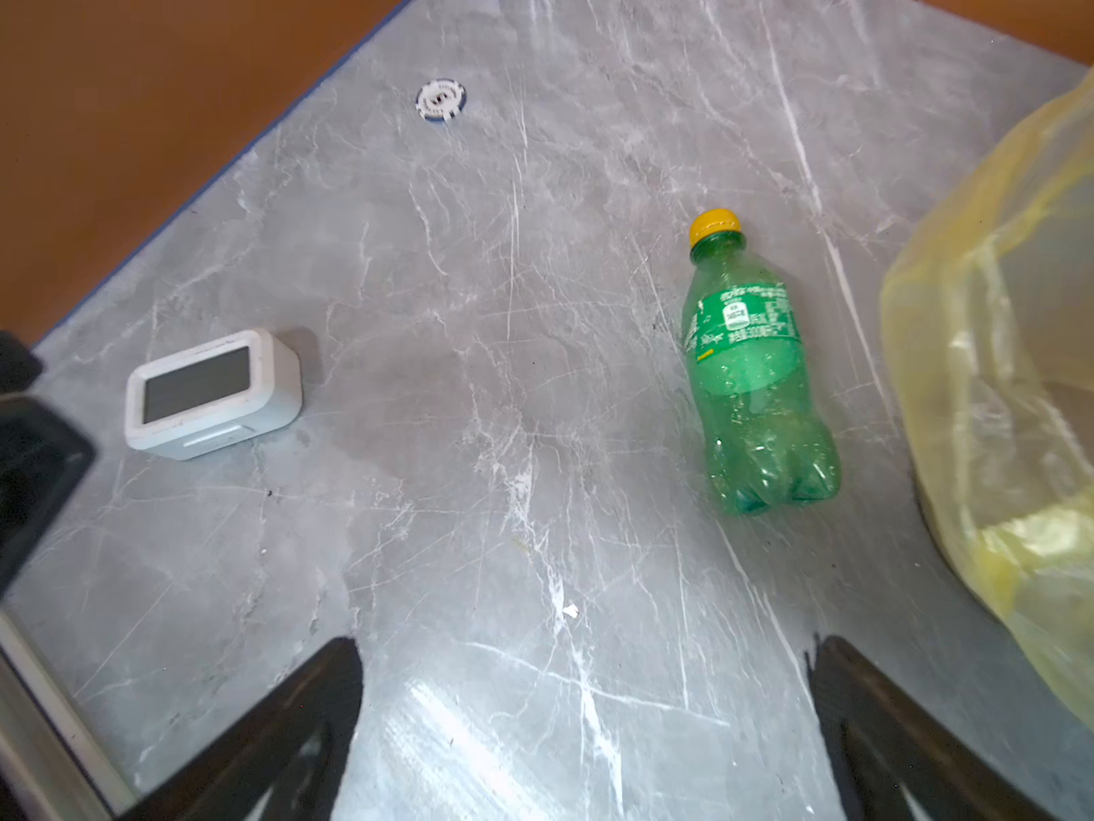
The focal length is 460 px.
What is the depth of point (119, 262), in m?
0.383
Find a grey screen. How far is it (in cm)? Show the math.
Pixel: (215, 394)
Edge pixels: (143, 402), (250, 366)
Size in pixels = sqrt((250 - 143)^2 + (402 - 366)^2) = 113 px
True size: about 6.4 cm
Distance = focal length * true size / size in pixels = 460 * 6.4 / 113 = 26.1 cm
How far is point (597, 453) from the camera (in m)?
0.273
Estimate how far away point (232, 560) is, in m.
0.268
